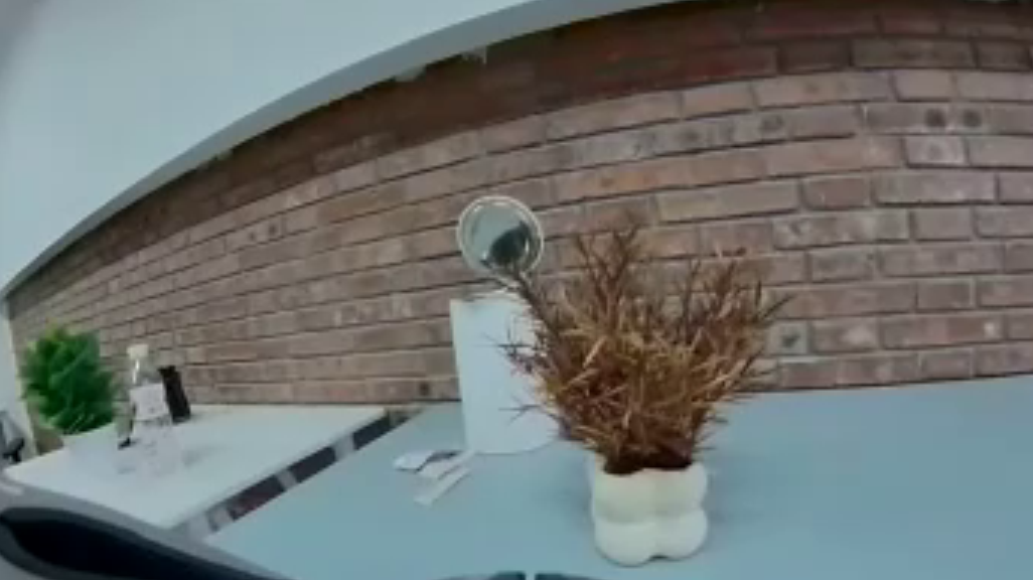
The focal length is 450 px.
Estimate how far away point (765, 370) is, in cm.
72.2
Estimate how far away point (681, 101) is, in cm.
69.5
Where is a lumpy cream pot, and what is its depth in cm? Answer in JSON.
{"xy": [650, 515], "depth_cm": 33.3}
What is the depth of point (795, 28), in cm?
60.2
